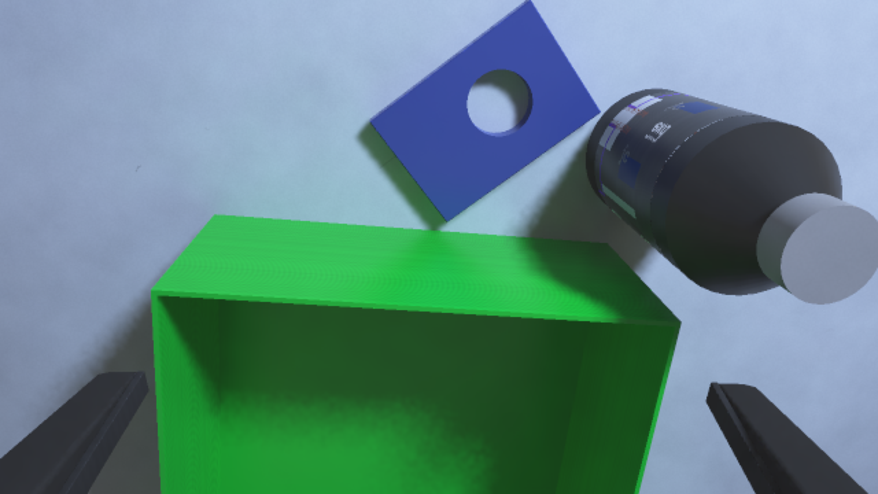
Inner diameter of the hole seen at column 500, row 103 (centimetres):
3.0
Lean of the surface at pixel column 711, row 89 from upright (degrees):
90
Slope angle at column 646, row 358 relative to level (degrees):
90
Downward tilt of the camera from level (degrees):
70
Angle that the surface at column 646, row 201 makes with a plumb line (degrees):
0
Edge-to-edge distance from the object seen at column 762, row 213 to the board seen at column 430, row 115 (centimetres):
0.4
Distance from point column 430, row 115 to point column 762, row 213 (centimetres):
14.6
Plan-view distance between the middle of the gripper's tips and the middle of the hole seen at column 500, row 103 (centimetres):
4.8
